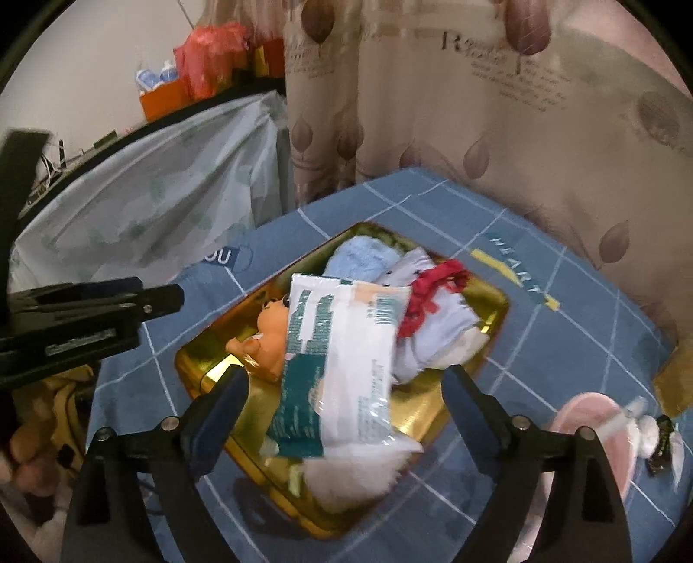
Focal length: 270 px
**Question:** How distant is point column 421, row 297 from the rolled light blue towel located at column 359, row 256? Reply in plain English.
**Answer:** I'd say 86 mm.

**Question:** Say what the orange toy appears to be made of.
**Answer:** It looks like it is made of smooth plastic or rubber.

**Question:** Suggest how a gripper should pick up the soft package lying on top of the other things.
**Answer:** Pinch its sides gently

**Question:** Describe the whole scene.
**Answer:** A shiny gold tray sits on a blue surface patterned with pale lines, holding a white-and-green package, an orange toy and some folded or crumpled cloths. Black gripper parts reach in from the bottom and left edges, and a pink container stands at the right. Behind are a beige curtain with a leaf pattern and a cluttered ledge draped with a pale covering.

